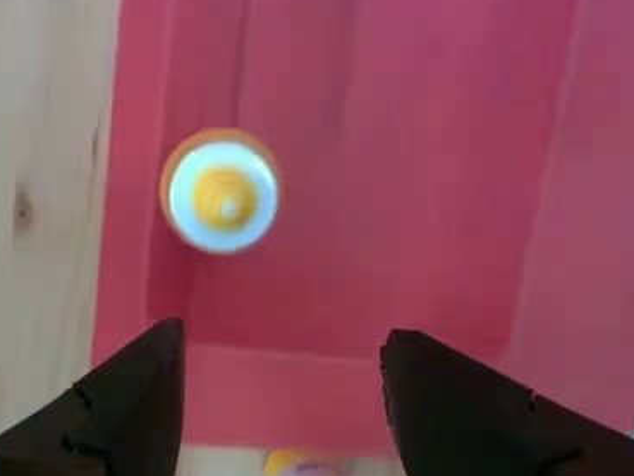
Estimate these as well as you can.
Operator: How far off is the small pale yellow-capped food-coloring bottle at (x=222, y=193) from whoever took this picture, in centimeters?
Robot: 12.8 centimeters
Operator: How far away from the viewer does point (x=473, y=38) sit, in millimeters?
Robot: 240 millimeters
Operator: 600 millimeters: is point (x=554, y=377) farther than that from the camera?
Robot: no
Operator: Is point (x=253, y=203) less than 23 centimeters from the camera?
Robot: yes
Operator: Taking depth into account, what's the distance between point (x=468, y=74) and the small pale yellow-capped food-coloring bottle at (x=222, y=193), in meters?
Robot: 0.153 meters
